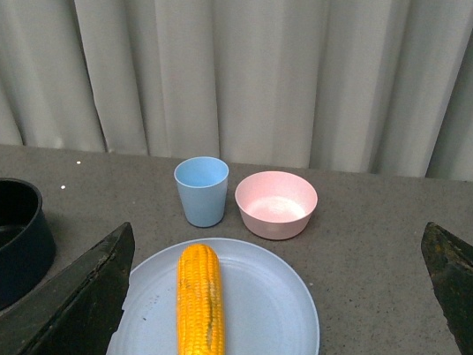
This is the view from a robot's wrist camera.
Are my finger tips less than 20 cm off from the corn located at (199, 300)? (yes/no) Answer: No
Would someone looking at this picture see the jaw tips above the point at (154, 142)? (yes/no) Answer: No
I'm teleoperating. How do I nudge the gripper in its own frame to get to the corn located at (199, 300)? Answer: 5.1 cm to the left, 23.4 cm down, 15.3 cm forward
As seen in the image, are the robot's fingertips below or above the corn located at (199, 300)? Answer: Above
